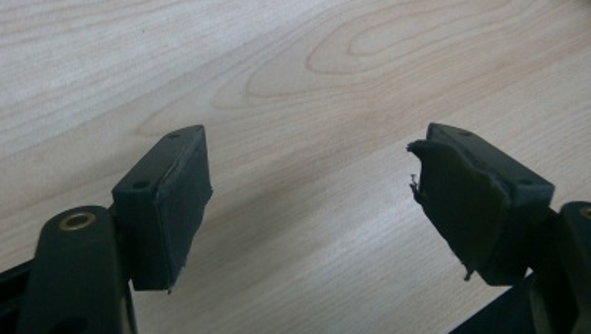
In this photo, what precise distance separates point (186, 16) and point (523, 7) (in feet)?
0.580

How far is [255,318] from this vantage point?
0.436 ft

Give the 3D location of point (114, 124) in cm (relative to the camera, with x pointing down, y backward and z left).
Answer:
(-1.7, -13.1, 7.0)

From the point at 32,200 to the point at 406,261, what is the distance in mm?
147

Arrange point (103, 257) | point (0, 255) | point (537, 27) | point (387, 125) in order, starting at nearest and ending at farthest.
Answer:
point (103, 257) < point (0, 255) < point (387, 125) < point (537, 27)

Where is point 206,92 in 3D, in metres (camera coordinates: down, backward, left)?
(-0.031, -0.140, 0.036)

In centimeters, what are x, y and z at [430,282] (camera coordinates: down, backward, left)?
(5.0, -15.0, -5.8)

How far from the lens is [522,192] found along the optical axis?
0.071 metres

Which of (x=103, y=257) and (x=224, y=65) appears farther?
(x=224, y=65)

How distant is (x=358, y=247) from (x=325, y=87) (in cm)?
7.1

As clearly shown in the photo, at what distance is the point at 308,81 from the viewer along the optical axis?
151 mm

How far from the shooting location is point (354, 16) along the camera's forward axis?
16.0 centimetres

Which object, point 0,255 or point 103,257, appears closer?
point 103,257

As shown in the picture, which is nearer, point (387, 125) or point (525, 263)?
point (525, 263)

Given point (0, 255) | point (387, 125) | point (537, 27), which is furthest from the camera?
point (537, 27)

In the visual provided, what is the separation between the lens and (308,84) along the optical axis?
150 millimetres

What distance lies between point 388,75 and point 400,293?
0.097 meters

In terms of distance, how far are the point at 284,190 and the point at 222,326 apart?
5.7cm

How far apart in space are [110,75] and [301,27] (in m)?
0.083

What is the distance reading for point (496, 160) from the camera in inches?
3.22

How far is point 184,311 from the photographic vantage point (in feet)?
0.419

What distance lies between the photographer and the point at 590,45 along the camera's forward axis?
19.1 cm

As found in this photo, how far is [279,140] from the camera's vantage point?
14.4cm
